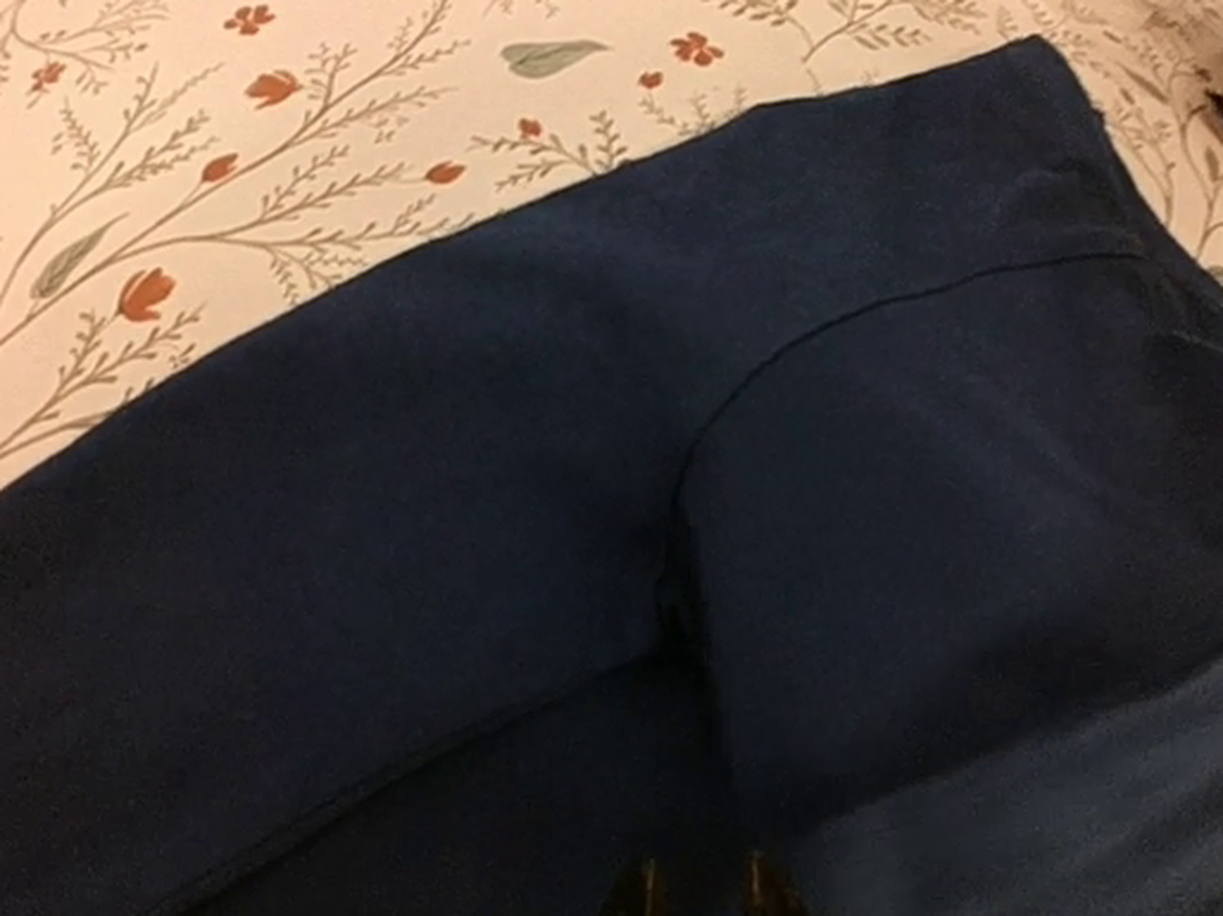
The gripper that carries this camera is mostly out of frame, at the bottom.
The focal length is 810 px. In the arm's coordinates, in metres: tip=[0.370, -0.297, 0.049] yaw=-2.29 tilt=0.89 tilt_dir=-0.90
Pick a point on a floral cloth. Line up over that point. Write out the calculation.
Floral cloth: pixel (212, 113)
Where the gripper would land: (652, 868)
Offset right in the image: about -0.129 m
Offset up in the image: about 0.176 m
Image right, in the arm's axes = (cos(yaw), sin(yaw)) = (cos(-2.29), sin(-2.29)) = (-0.659, -0.752)
Image up, in the arm's axes = (-sin(yaw), cos(yaw)) = (0.752, -0.659)
Move = offset right * image right + offset up * image up = -0.129 * (-0.659, -0.752) + 0.176 * (0.752, -0.659) = (0.217, -0.019) m
Target = tip + move = (0.370, -0.297) + (0.217, -0.019) = (0.587, -0.316) m
Distance to move = sqrt(0.217^2 + (-0.019)^2) = 0.218 m
Lined up already (within 0.02 m)? 0.218 >= 0.02, so no
